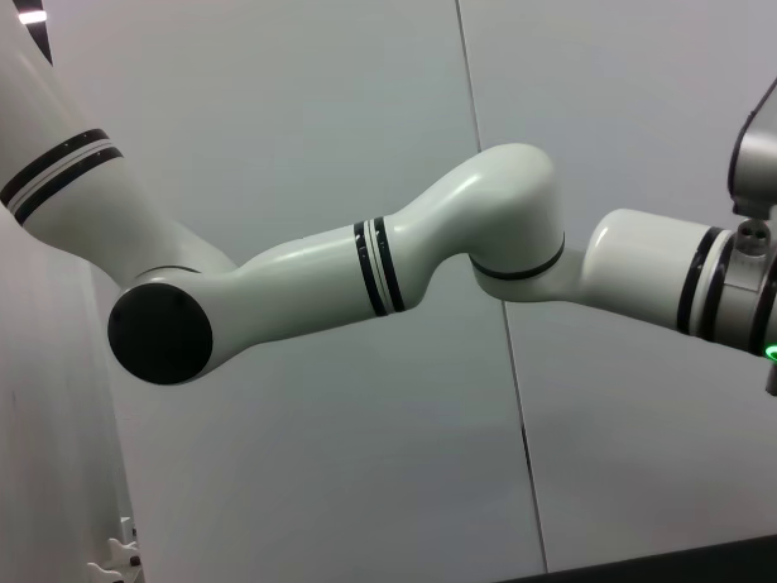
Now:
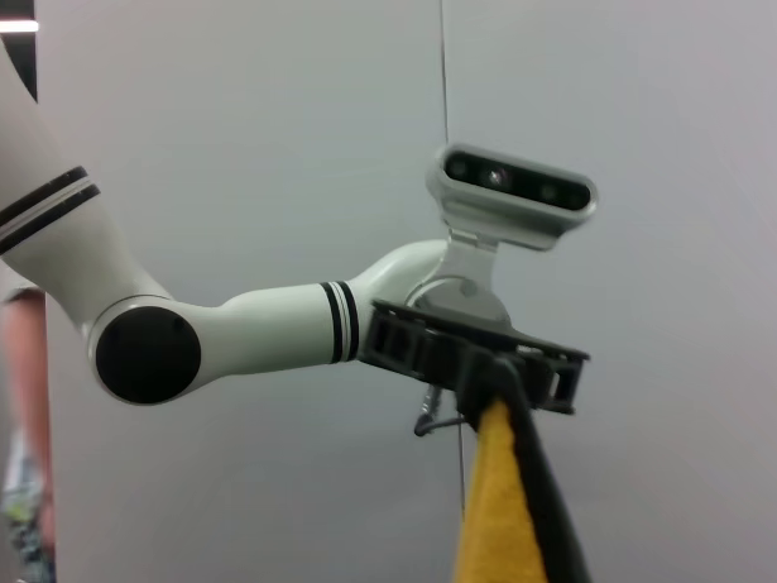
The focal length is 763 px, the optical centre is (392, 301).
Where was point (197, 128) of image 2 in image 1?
[218, 80]
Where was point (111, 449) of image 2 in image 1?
[176, 406]
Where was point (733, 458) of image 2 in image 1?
out of view
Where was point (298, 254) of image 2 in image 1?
[333, 196]
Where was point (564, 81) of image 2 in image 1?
out of view
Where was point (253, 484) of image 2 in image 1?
[316, 425]
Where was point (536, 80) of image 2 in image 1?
out of view
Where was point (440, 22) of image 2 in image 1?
out of view
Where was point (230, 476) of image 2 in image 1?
[293, 419]
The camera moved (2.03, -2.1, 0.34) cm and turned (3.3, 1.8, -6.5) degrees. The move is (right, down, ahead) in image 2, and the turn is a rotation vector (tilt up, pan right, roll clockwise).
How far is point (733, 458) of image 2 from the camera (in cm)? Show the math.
In image 1: out of view, so can't triangulate
Estimated depth ≈ 76.9 cm
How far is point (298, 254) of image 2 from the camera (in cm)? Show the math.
In image 1: (333, 196)
Lens distortion: small
With the camera's turn undone = (333, 196) rotated by (-3.3, -1.8, 6.5) degrees = (319, 233)
Disparity in x = 319 − 298 = 21 px
Pixels from centre = 319 − 392 = -73 px
Depth = (focal length × move right − pixels from centre × move ahead) ÷ disparity = (763 × 2.03 − (-73) × 0.34) ÷ 21 = (1548.89 − (-24.82)) ÷ 21 = 1573.71 ÷ 21 = 74.9 cm
